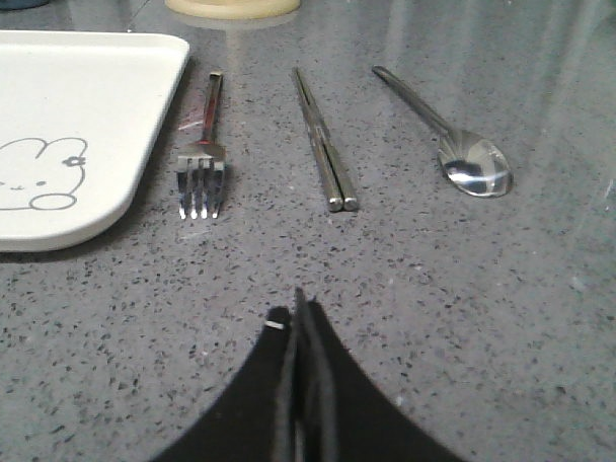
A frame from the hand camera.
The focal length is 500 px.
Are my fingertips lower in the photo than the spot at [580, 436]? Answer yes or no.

no

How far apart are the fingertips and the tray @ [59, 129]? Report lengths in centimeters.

24.1 centimeters

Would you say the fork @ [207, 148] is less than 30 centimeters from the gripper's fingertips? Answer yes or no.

yes

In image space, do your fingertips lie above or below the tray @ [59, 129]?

below

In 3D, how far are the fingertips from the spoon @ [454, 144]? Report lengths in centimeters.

20.4 centimeters

